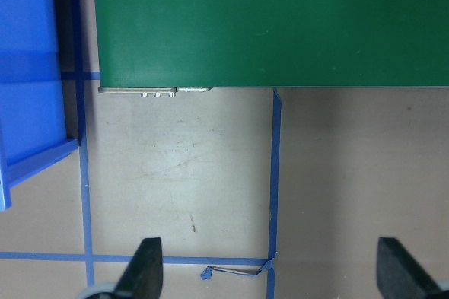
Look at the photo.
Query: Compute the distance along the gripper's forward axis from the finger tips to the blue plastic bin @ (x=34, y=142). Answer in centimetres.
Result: 20.5 centimetres
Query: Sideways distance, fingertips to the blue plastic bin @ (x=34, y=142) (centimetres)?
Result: left: 23.3 centimetres
